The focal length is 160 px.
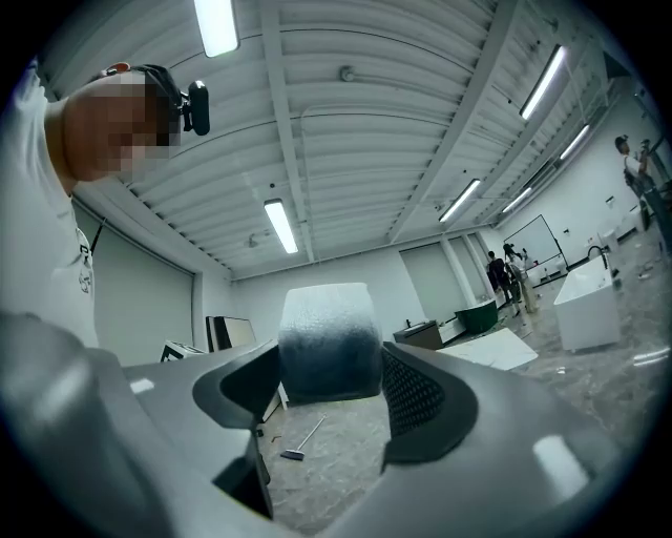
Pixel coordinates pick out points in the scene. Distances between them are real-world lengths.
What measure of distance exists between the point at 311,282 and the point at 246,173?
2.59 meters

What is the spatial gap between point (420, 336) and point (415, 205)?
2.50m

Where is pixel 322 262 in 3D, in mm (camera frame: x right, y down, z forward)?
(-270, -83, 3817)

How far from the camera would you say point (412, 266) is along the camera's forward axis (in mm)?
4105

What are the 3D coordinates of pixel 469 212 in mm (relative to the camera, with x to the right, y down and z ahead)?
(3929, -1528, 3644)

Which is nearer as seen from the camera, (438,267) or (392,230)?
(392,230)

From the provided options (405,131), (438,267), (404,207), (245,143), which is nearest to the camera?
(245,143)

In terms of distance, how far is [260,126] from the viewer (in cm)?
108.4

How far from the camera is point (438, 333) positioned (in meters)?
2.76

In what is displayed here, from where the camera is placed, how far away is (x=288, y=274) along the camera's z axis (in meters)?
3.67

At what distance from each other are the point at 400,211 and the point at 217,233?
10.988 ft

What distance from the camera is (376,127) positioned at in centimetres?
134.5

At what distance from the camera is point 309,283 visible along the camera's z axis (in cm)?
361.0

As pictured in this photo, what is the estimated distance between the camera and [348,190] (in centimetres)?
216.9

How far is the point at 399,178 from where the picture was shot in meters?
2.12

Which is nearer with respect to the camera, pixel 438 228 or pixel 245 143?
pixel 245 143

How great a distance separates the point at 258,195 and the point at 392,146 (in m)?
1.76
